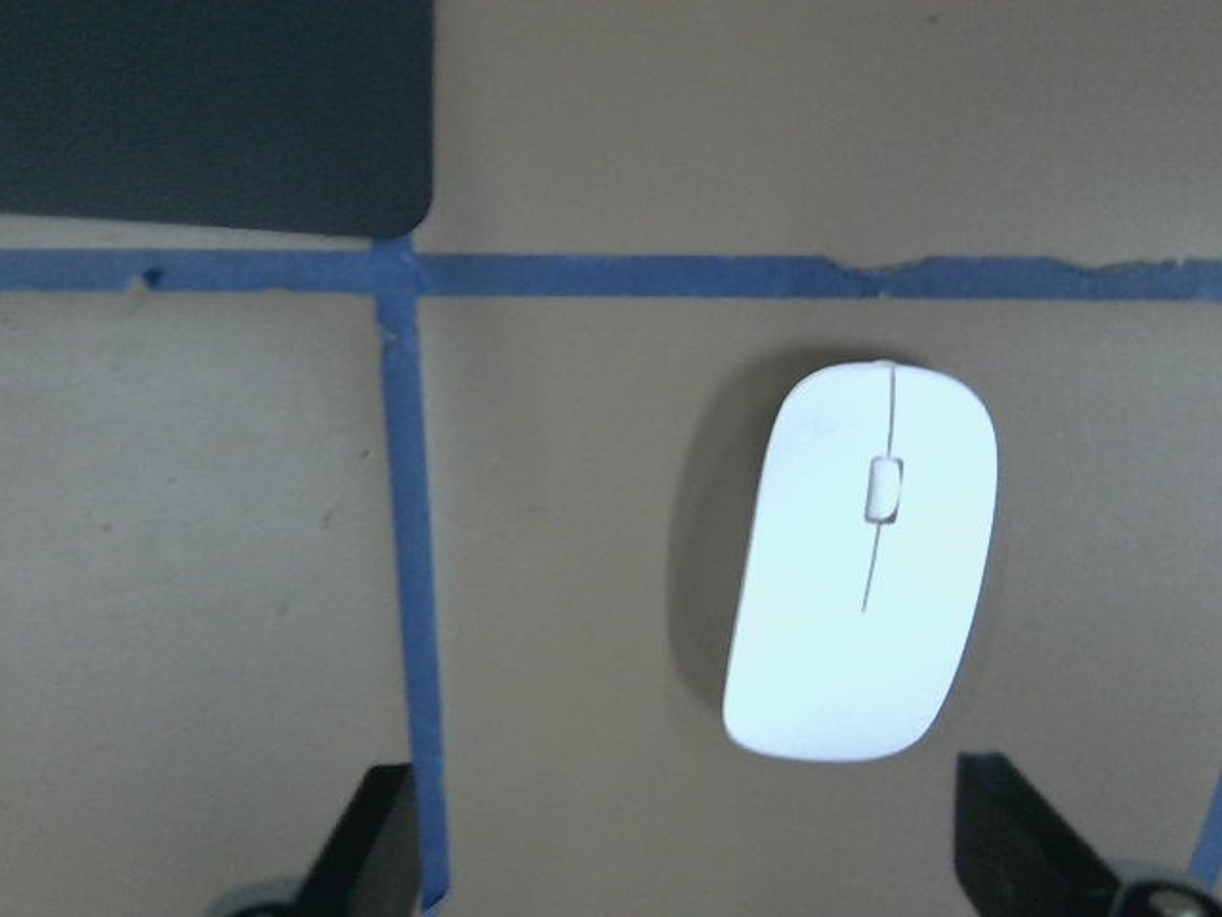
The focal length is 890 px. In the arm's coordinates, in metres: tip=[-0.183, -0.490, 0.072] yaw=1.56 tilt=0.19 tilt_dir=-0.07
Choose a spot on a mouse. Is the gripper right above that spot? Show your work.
Mouse: at (875, 501)
Going straight down, the gripper lands at: (662, 585)
Error right in the picture ≈ 0.048 m
Error up in the picture ≈ 0.033 m
Picture right, in the arm's axes = (cos(yaw), sin(yaw)) = (cos(1.56), sin(1.56)) = (0.011, 1.000)
Picture up, in the arm's axes = (-sin(yaw), cos(yaw)) = (-1.000, 0.011)
Move = error right · picture right + error up · picture up = 0.048 · (0.011, 1.000) + 0.033 · (-1.000, 0.011) = (-0.032, 0.048) m
Target = tip + move = (-0.183, -0.490) + (-0.032, 0.048) = (-0.215, -0.442) m
Distance to move = √((-0.032)² + 0.048²) = 0.058 m
Lined up (within 0.02 m)? 0.058 ≥ 0.02, so no
